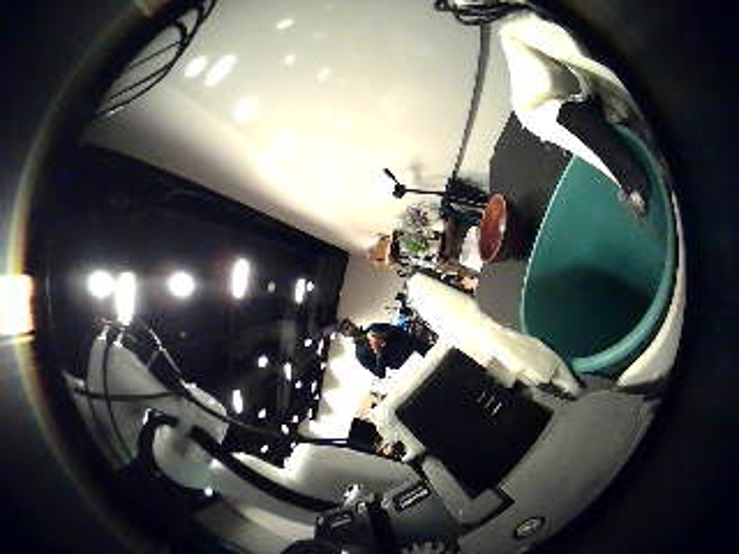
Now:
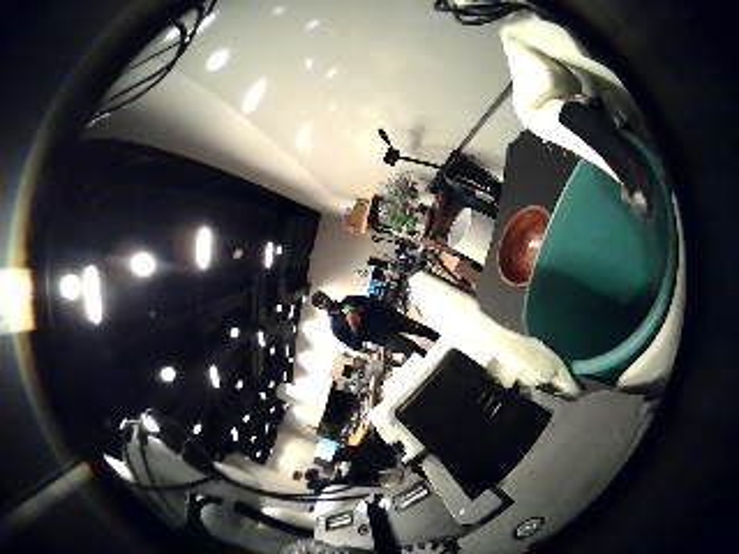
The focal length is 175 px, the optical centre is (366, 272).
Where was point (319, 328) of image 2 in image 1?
[347, 366]
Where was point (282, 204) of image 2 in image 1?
[313, 244]
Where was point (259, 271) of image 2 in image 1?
[291, 305]
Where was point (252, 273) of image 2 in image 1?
[284, 307]
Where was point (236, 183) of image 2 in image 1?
[271, 224]
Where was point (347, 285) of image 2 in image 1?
[375, 319]
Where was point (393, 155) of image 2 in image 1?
[400, 190]
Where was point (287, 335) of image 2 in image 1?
[315, 371]
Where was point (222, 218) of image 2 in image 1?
[257, 253]
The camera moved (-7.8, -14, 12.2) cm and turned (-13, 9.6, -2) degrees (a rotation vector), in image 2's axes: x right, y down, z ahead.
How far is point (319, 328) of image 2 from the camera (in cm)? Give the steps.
In image 1: (347, 366)
Lens distortion: too large to triangulate
Depth by eye ≈ 657.1 cm
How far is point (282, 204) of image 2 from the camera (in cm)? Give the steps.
In image 1: (313, 244)
Lens distortion: too large to triangulate
Depth by eye ≈ 409.0 cm
